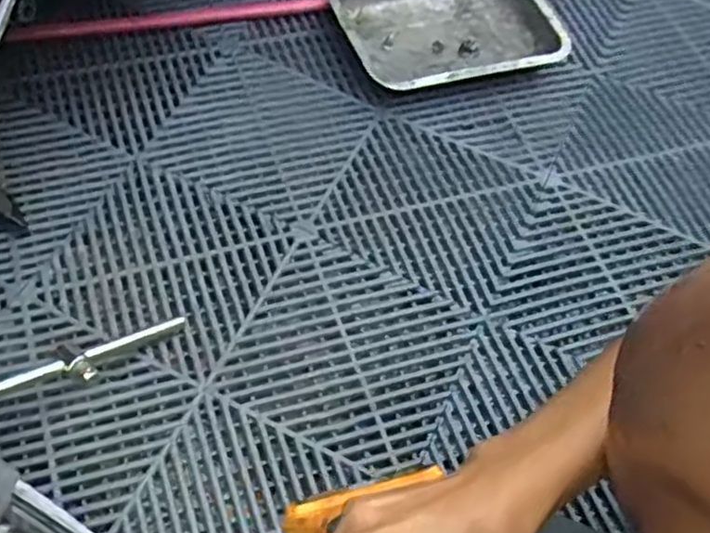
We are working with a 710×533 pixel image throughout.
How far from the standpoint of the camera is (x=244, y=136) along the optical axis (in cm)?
79.9

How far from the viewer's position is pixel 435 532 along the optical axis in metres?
0.321

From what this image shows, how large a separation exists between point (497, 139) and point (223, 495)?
50.2 centimetres

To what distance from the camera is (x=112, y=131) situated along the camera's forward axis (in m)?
0.776

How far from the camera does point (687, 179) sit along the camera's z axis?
0.849m

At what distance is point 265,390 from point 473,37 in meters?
0.529

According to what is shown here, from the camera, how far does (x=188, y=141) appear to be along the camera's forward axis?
78.2 centimetres

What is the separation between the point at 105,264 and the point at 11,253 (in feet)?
0.297

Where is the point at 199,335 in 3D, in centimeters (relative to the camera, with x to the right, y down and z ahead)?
(-14.7, 6.5, 65.5)

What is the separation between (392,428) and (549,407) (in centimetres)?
25.6

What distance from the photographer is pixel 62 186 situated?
2.372 ft

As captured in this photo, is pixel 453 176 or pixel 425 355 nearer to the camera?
pixel 425 355

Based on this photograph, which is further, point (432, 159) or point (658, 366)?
point (432, 159)

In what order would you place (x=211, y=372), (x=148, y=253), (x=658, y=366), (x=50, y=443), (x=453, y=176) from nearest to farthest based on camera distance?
(x=658, y=366), (x=50, y=443), (x=211, y=372), (x=148, y=253), (x=453, y=176)

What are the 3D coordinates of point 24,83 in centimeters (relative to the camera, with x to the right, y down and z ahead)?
(-37.1, -20.5, 78.9)

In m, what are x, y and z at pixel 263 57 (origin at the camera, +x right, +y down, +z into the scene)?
(-0.111, -0.244, 0.865)

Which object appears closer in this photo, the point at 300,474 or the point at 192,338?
the point at 300,474

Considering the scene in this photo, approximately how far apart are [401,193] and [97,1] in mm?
452

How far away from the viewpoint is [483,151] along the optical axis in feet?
2.727

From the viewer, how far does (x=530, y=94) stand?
87.8 centimetres

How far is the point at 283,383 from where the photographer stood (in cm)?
63.9

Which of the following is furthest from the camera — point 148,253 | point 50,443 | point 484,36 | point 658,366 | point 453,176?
point 484,36

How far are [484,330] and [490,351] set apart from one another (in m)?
0.023
